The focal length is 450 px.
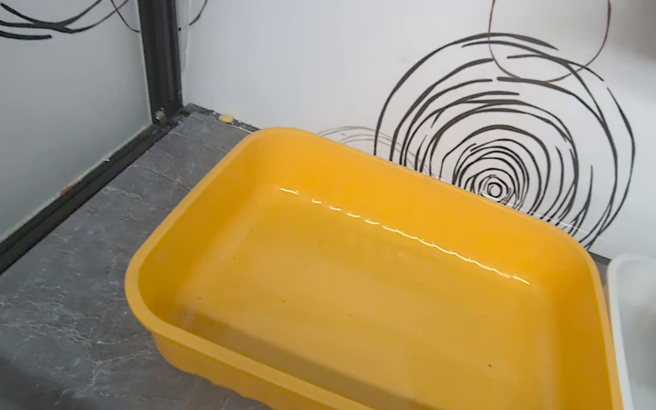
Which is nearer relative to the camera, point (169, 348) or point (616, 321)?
point (169, 348)

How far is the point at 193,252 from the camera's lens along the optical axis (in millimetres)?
385

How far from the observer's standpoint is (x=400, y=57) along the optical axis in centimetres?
51.6

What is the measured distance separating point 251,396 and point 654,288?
0.396m

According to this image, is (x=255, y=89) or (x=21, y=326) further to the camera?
(x=255, y=89)

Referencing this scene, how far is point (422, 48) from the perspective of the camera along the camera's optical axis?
0.503 meters

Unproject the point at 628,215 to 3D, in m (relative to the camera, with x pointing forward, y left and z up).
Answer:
(0.513, -0.375, -0.012)

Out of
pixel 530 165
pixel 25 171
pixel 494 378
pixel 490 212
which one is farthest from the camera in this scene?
pixel 530 165

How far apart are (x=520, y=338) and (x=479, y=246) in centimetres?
9.5

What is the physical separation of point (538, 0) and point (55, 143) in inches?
19.98

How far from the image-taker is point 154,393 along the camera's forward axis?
32.9 centimetres

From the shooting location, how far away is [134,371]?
0.339m

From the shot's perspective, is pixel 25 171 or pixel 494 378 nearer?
pixel 494 378

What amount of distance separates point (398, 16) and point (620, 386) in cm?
39.7

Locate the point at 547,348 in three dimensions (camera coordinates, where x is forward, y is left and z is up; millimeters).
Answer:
(390, -206, -126)

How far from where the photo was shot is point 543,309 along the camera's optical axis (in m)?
0.423

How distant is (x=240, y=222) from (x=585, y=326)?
0.324m

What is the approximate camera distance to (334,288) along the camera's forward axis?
16.21 inches

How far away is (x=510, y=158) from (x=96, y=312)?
45.4cm

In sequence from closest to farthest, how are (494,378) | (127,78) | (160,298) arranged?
(160,298)
(494,378)
(127,78)

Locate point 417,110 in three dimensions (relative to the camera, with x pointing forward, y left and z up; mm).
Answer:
(541, -112, 107)

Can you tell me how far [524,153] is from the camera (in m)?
0.522

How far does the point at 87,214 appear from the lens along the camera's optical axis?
43.8 centimetres
